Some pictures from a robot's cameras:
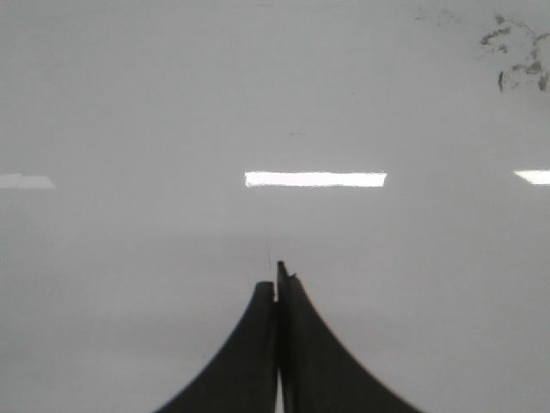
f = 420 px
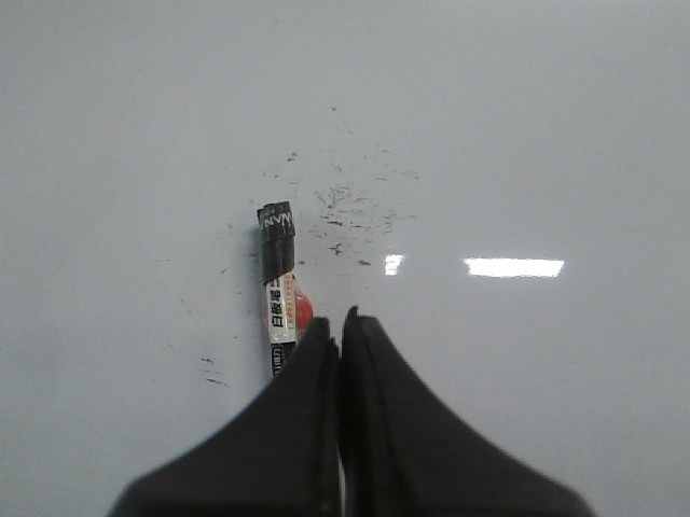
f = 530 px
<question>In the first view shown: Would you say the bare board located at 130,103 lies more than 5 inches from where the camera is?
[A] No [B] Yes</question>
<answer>[B] Yes</answer>
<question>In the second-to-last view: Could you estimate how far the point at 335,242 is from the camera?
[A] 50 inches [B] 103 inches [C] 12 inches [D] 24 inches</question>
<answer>[C] 12 inches</answer>
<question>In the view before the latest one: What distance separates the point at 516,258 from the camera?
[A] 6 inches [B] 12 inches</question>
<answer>[B] 12 inches</answer>
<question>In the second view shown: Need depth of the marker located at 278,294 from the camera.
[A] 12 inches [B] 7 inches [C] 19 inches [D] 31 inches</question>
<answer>[A] 12 inches</answer>
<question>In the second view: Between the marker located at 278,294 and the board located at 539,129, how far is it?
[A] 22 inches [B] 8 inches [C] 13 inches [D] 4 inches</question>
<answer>[B] 8 inches</answer>
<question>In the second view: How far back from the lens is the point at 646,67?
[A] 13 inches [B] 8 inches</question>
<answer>[A] 13 inches</answer>
